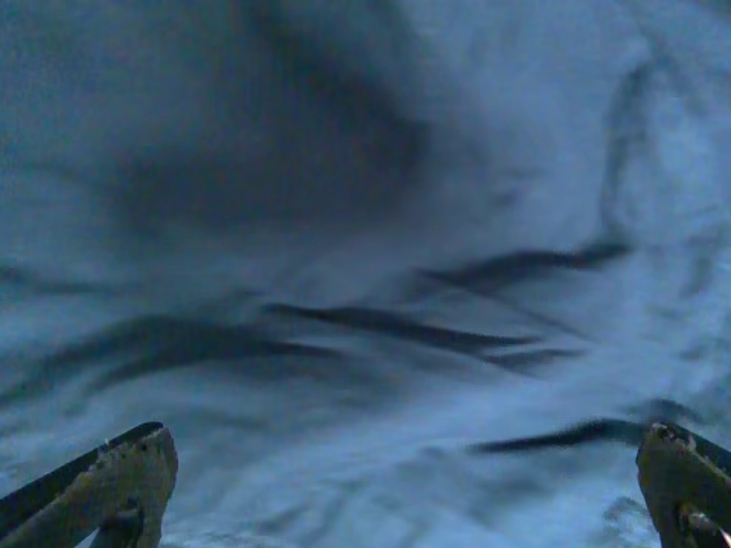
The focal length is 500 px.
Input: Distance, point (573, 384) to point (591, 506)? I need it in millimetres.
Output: ~53 millimetres
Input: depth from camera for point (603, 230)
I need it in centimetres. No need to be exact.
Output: ~21 centimetres
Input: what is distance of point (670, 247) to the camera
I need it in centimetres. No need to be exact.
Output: ~21 centimetres
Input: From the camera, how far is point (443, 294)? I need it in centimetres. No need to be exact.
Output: ~20 centimetres
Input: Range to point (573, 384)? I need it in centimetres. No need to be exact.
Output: ~20 centimetres
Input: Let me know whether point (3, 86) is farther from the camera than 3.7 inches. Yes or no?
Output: yes
